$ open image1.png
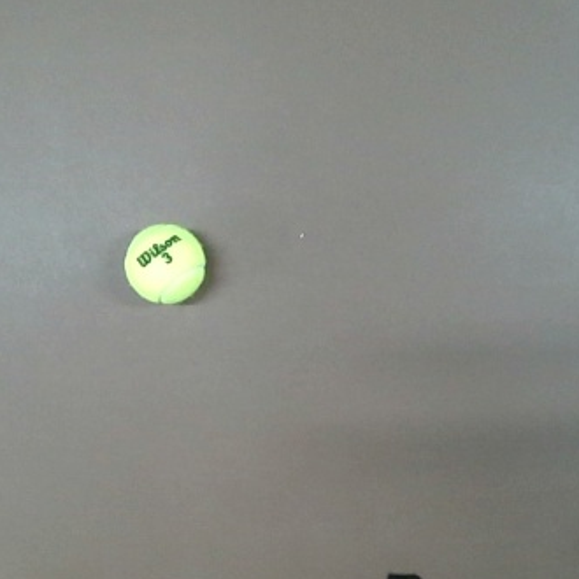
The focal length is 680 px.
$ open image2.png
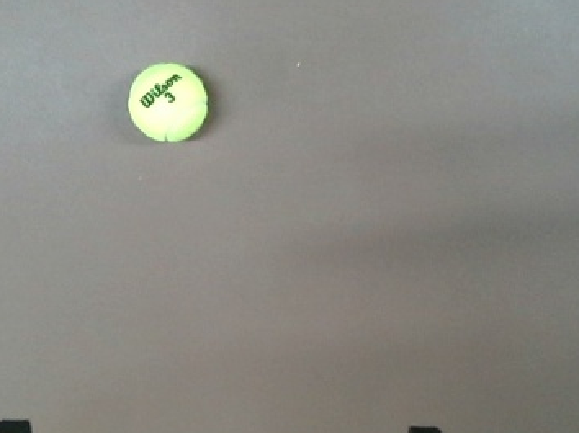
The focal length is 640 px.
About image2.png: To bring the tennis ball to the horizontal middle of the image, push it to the right.
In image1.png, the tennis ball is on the left.
